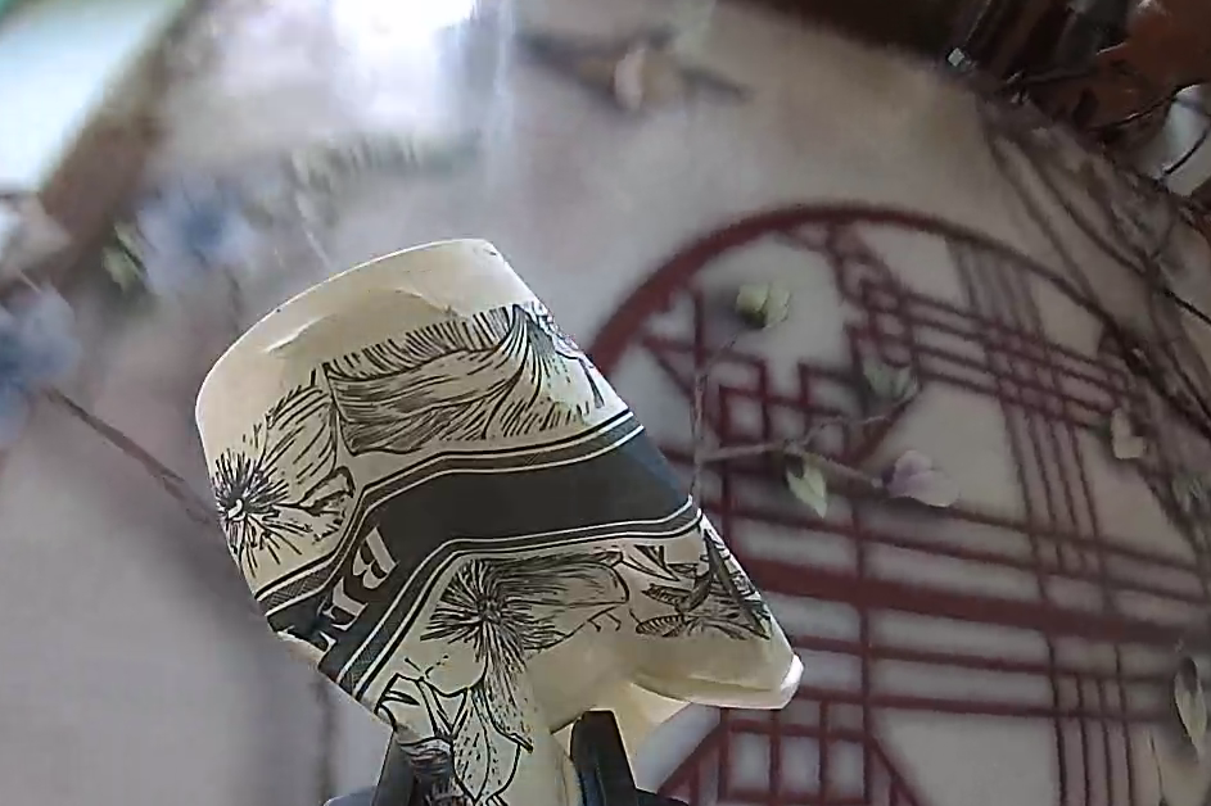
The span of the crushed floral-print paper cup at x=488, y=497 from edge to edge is 5.0 cm.
